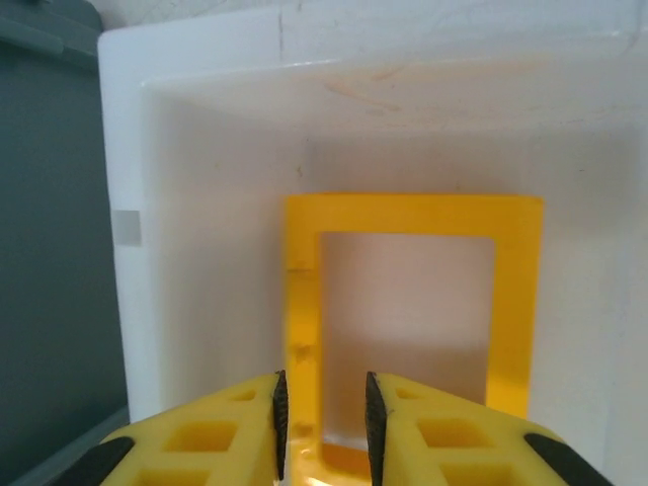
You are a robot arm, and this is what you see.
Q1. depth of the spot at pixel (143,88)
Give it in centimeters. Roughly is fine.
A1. Approximately 7 centimeters

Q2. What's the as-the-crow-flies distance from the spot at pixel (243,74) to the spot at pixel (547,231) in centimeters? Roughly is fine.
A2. Approximately 10 centimeters

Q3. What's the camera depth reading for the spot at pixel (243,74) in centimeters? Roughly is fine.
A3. Approximately 6 centimeters

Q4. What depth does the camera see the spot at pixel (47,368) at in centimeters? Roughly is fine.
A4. Approximately 12 centimeters

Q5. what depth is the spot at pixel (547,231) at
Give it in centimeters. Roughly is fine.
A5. Approximately 12 centimeters

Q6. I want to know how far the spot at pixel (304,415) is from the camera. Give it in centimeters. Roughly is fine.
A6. Approximately 12 centimeters

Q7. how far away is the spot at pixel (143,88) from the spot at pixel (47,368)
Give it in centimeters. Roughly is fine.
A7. Approximately 9 centimeters

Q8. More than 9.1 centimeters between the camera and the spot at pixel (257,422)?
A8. No

